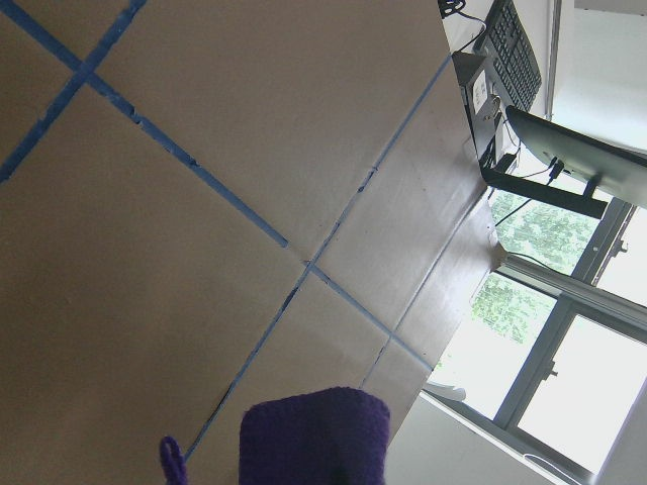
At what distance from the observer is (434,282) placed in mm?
1081

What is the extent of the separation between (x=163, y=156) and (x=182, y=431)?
1.208 ft

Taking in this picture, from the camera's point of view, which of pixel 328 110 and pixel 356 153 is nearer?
pixel 328 110

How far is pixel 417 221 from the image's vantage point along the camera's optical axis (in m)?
0.889

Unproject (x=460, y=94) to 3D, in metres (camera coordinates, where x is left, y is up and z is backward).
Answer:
(-0.238, 0.263, -0.819)

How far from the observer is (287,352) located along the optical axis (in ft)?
2.373

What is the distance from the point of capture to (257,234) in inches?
22.38

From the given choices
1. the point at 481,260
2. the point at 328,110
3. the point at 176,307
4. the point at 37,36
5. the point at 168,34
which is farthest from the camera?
the point at 481,260

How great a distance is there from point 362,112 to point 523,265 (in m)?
1.093

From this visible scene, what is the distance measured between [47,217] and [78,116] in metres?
0.084

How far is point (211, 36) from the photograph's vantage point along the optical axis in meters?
0.421

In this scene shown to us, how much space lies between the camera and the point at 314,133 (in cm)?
57.5

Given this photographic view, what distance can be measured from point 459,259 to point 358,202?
531 millimetres

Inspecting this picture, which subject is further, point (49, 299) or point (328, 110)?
point (328, 110)

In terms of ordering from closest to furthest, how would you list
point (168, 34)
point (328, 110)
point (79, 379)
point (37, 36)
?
1. point (37, 36)
2. point (168, 34)
3. point (79, 379)
4. point (328, 110)

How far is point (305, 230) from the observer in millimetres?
638

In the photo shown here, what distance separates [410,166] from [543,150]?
0.412m

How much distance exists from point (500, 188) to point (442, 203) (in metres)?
0.271

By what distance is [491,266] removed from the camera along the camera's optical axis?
138.9 cm

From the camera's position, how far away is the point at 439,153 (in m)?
0.846

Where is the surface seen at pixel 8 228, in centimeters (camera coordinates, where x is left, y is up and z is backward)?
(23.9, 1.2, -35.6)

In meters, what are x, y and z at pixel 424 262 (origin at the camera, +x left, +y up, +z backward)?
(-0.211, -0.036, -0.991)

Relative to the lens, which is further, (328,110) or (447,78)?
(447,78)
